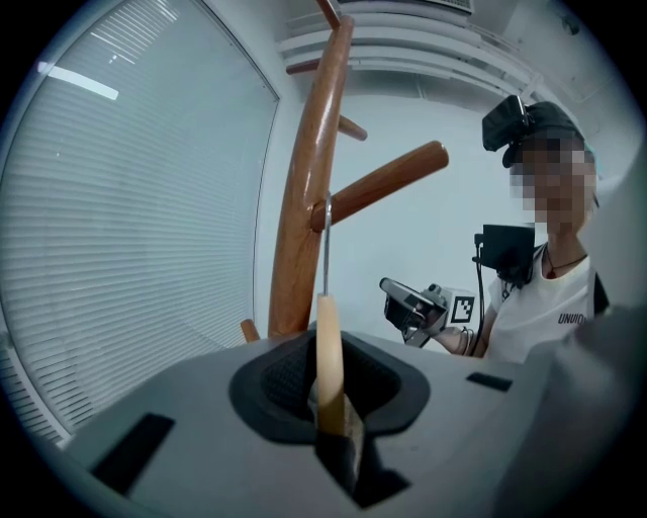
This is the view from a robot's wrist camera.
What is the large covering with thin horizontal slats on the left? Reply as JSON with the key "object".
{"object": "window blinds"}

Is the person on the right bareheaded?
No, they have a cap on.

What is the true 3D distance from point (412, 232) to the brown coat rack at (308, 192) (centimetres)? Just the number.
92.5

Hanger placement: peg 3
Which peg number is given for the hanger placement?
Peg 3

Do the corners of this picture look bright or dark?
Dark, nearly black.

